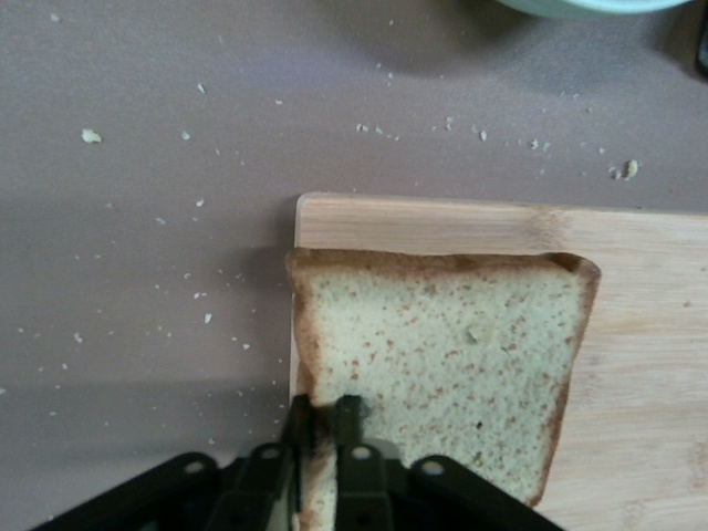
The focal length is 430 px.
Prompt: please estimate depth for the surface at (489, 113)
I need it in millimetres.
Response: 168 millimetres.

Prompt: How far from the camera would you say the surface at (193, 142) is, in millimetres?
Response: 151 millimetres.

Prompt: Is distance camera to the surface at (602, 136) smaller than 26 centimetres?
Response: Yes.

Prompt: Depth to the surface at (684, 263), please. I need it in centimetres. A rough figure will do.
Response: 19 centimetres.

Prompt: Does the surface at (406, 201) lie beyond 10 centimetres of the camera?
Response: Yes.

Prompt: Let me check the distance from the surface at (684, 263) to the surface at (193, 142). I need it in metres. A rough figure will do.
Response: 0.21 metres.

